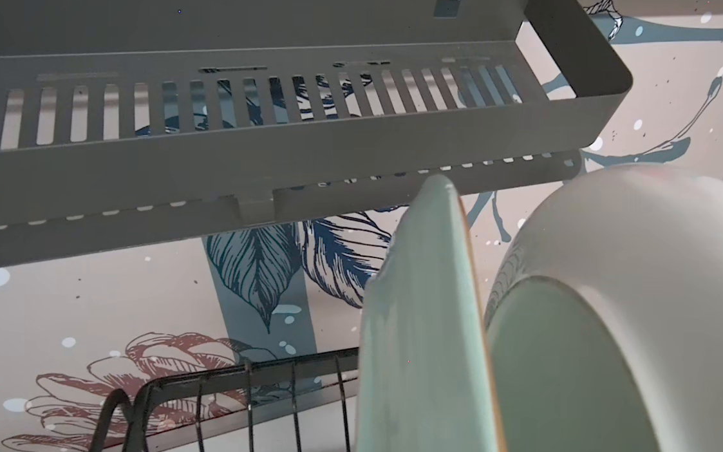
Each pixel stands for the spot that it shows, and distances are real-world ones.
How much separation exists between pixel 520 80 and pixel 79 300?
0.40m

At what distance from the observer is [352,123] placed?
0.18 m

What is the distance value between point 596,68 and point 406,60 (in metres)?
0.12

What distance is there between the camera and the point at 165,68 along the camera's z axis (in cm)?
26.9

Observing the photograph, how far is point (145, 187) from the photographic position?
185 mm

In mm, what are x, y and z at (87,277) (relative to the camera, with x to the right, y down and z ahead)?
(-227, 43, 393)

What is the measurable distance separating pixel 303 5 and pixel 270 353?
34.4 centimetres

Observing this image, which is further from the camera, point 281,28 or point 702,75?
point 702,75

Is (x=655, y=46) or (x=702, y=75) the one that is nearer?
(x=655, y=46)

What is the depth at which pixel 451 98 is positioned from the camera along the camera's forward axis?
28.4 centimetres

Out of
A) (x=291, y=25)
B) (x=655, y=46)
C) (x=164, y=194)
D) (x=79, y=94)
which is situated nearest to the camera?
(x=164, y=194)

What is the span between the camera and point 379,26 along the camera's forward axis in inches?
11.46

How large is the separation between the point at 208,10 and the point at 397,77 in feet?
0.37

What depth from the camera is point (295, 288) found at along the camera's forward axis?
459 millimetres

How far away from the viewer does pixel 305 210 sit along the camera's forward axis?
22.3cm

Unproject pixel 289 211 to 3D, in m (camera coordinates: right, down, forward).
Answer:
(-0.034, -0.006, 0.220)

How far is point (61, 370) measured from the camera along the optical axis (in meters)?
0.43
